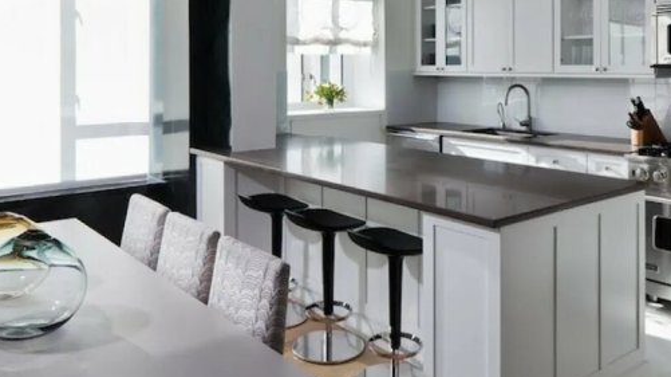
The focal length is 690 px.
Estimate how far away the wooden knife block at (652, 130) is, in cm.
430.9
